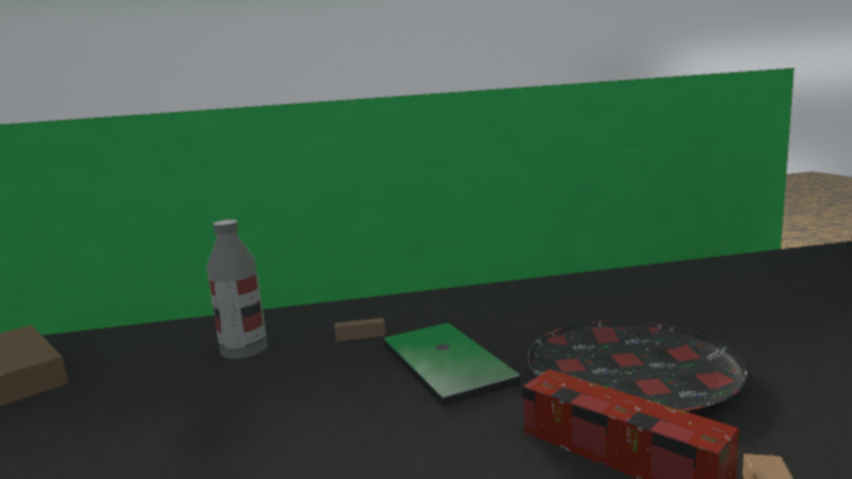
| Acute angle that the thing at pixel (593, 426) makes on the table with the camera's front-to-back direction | 45° |
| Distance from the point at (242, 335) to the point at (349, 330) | 14.3 cm |
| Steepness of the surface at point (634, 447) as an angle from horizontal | 90° |
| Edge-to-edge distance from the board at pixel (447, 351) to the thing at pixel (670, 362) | 1.3 cm |
